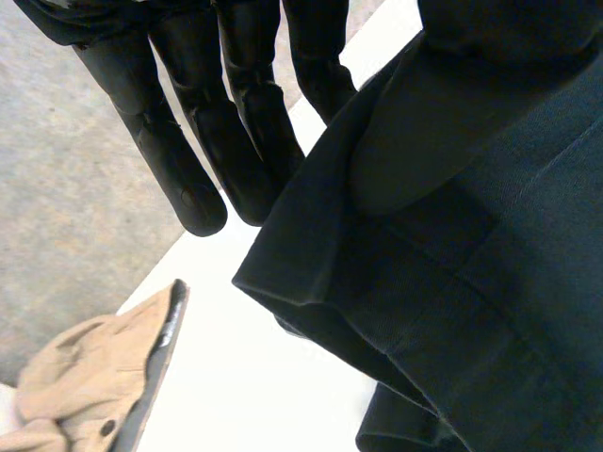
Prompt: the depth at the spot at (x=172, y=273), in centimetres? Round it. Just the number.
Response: 67

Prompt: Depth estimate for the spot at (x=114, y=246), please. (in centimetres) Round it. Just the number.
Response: 72

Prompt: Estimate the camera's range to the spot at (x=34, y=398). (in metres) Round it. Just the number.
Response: 0.59

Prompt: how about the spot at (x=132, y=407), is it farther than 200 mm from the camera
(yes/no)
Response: Yes

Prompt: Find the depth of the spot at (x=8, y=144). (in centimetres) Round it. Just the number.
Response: 61

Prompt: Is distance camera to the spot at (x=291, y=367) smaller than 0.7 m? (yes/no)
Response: Yes

